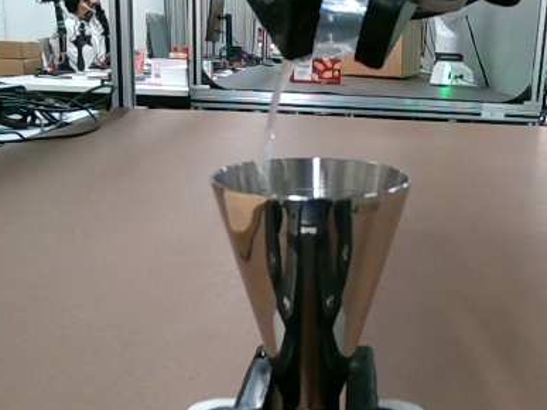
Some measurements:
The photo places the spot at 277,347 at a depth of 12.8 cm.
The photo places the spot at 190,108 at a depth of 179.0 cm.
Depth comparison of the jigger @ 311,236 and the spot at 294,33: the farther is the spot at 294,33.
Measured from the camera, the spot at 508,356 is 29.5 cm away.
The photo places the spot at 372,110 at a depth of 171.6 cm.
